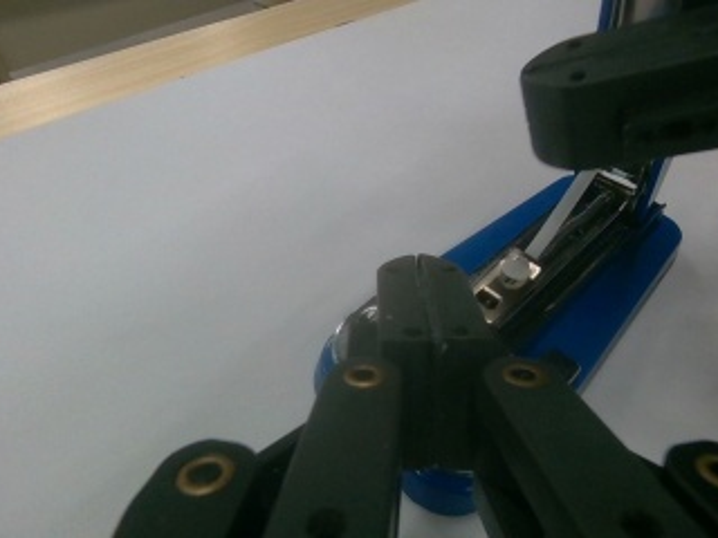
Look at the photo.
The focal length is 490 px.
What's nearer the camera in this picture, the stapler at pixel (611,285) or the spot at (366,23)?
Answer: the stapler at pixel (611,285)
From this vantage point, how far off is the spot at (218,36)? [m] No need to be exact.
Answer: 0.33 meters
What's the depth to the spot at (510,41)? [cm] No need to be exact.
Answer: 29 centimeters
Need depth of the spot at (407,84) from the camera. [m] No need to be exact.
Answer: 0.25 meters
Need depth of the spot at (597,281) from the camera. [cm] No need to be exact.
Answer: 14 centimeters
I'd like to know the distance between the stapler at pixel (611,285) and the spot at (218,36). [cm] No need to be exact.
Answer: 30 centimeters
